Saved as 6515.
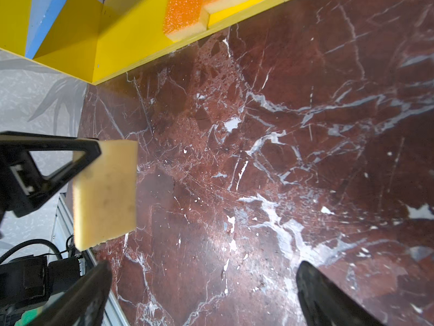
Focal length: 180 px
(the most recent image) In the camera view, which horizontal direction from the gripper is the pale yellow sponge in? Left
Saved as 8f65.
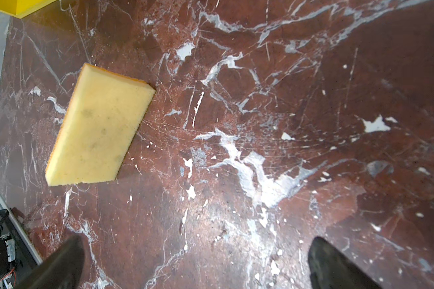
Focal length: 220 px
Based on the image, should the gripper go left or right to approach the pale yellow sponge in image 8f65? Left
